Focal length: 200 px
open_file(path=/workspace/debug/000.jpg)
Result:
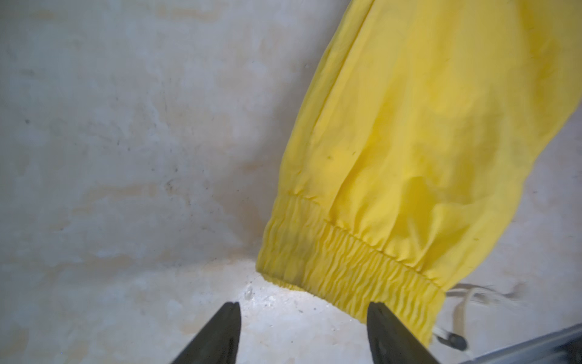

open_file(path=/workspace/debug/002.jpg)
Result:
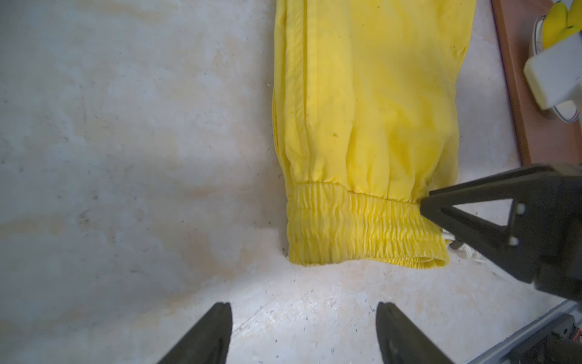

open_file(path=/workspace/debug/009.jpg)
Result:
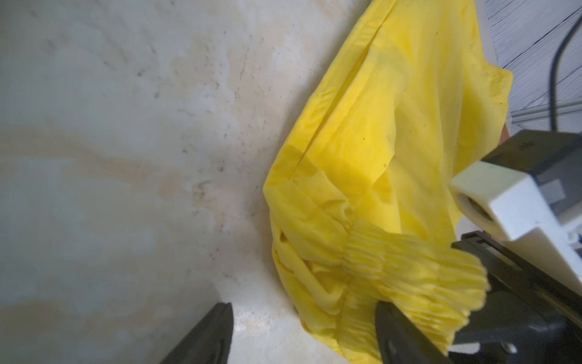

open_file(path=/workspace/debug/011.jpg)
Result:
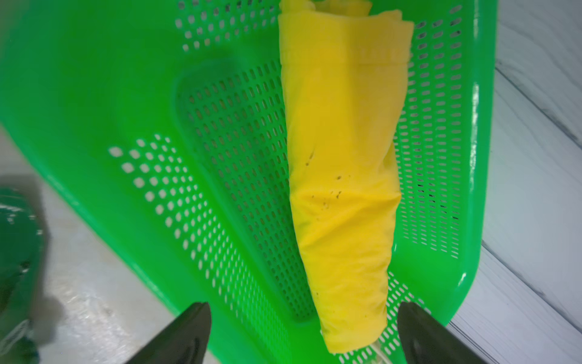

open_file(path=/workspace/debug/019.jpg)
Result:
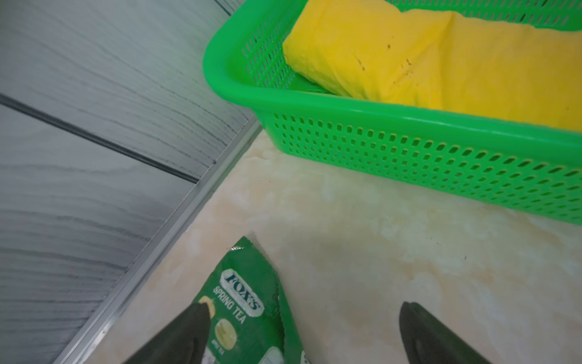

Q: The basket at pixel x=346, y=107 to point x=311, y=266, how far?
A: ~11.7cm
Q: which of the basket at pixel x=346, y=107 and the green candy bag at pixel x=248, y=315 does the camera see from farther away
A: The green candy bag is deeper.
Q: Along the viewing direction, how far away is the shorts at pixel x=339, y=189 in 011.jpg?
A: I'd say 16.2cm.
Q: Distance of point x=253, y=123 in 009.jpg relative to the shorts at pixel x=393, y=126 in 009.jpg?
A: I'd say 11.0cm.
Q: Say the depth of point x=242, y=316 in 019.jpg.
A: Depth: 14.2cm.
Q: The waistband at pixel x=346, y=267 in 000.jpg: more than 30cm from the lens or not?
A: nope
